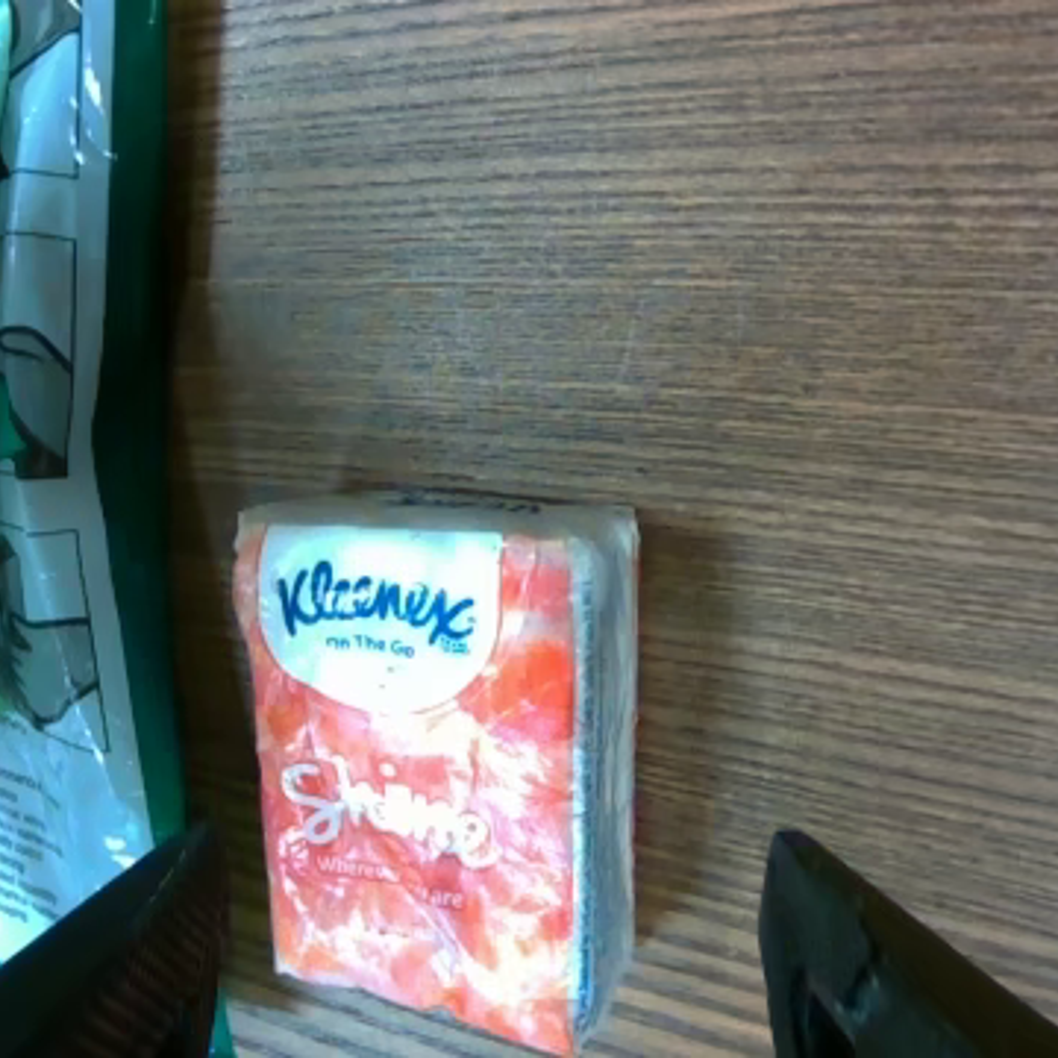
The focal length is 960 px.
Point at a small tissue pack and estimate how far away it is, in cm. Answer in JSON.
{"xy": [436, 756], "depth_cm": 12.6}
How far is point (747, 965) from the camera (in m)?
0.144
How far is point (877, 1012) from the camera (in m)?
0.068
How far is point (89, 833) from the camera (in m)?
0.171
